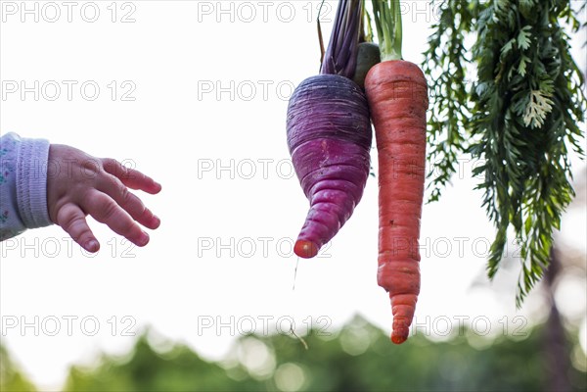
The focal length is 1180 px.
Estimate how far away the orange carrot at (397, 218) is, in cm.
79.6
